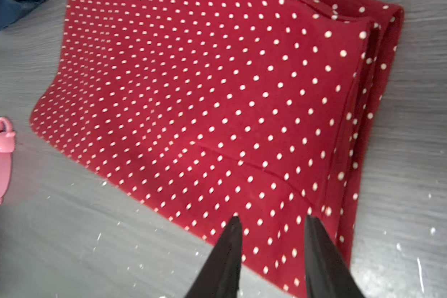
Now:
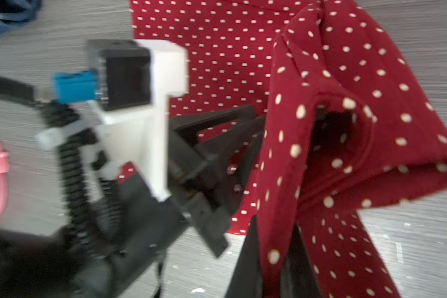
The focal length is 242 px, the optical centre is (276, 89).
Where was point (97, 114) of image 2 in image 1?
moved
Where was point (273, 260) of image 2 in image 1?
moved
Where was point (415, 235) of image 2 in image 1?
out of view
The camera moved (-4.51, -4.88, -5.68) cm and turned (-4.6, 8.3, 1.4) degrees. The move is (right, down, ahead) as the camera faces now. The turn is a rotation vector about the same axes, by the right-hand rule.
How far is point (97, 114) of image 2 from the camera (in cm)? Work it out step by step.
Same point in image 1: it moved, so can't triangulate
Estimated depth ~ 12.7 cm
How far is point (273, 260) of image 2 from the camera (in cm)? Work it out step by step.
Same point in image 1: it moved, so can't triangulate
Estimated depth ~ 6.9 cm
